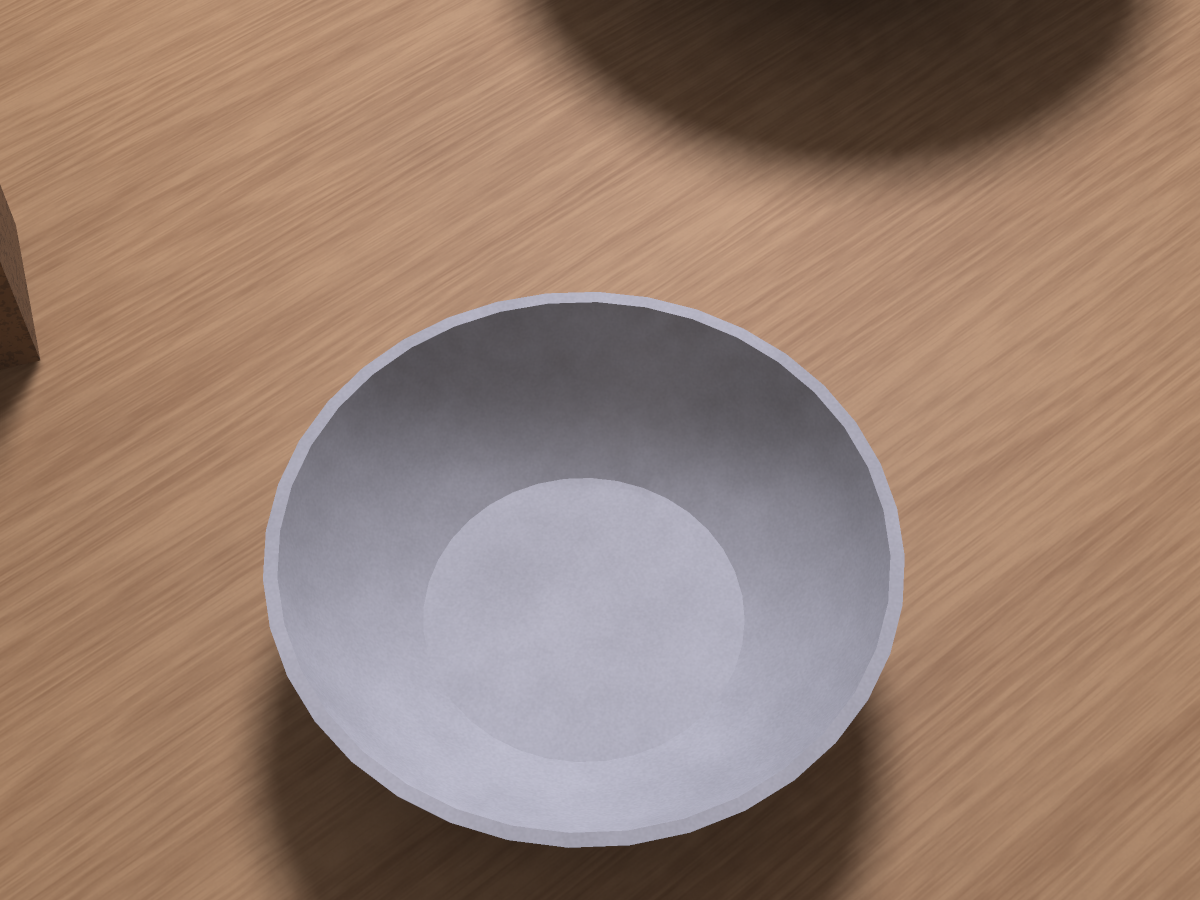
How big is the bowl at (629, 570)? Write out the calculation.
Actual span ≈ 13.4 cm
Opposite edges: (263, 570), (903, 570)
Apparent span = 903 - 263 = 640 px
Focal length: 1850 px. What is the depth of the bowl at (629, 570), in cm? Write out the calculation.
Depth = focal length * actual span / apparent span = 1850 * 13.4 / 640 = 38.7 cm
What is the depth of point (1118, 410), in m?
0.454
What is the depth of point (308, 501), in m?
0.403
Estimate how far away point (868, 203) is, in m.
0.490
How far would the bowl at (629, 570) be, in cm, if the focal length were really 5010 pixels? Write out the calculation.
Depth = focal length * actual span / apparent span = 5010 * 13.4 / 640 = 104.9 cm
